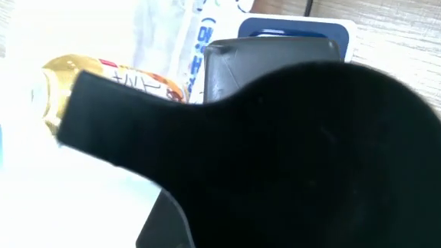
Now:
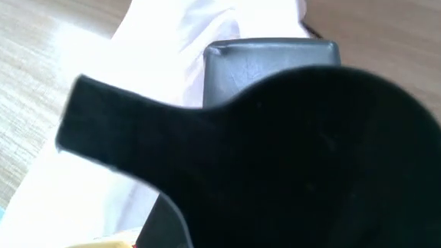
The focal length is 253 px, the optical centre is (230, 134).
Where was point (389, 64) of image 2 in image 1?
out of view
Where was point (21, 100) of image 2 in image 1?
[44, 18]
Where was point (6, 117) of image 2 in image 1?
[38, 35]
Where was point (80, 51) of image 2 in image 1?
out of view
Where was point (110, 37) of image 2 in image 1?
out of view
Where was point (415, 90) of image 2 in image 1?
out of view
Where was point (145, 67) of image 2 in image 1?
out of view
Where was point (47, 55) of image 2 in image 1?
out of view
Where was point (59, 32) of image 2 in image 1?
out of view
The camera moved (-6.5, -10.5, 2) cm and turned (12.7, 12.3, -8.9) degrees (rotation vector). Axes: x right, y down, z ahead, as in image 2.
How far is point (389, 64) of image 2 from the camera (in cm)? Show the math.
In image 1: out of view, so can't triangulate
Depth: about 28.1 cm
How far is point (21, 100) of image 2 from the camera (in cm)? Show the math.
In image 1: (44, 18)
Lens distortion: small
With the camera's turn undone = (44, 18) rotated by (-12.7, -12.3, 8.9) degrees = (-12, 32)
Disparity in y = 32 - 100 = -68 px
Pixels from centre = 32 - 134 = -102 px
Depth = (focal length * move down - pixels from centre * move ahead) / disparity = (253 * (-10.5) - (-102) * 2) / (-68) = (-2656.5 - (-204)) / (-68) = -2452.5 / (-68) = 36.1 cm
